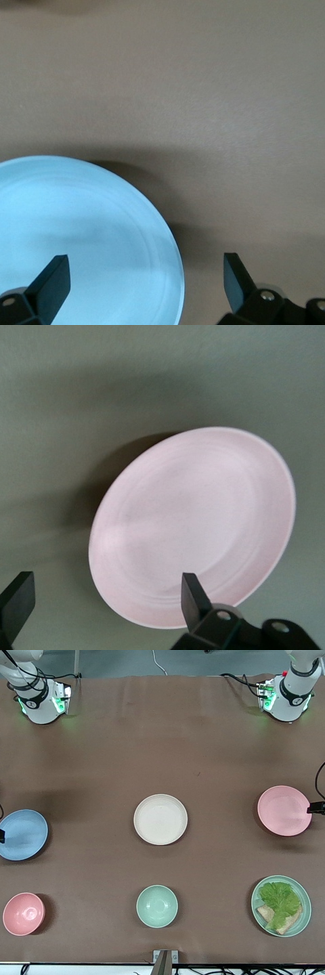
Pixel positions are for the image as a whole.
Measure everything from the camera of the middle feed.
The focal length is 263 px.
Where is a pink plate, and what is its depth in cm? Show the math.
Pixel: (192, 525)
Opposite edges: (90, 568), (293, 483)
Apparent size = sqrt((293 - 90)^2 + (568 - 483)^2) = 220 px
True size ≈ 19.5 cm
Distance = focal length * true size / apparent size = 263 * 19.5 / 220 = 23.3 cm
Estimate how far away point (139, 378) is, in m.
0.199
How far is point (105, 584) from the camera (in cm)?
23.3
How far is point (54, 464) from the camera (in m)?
0.207
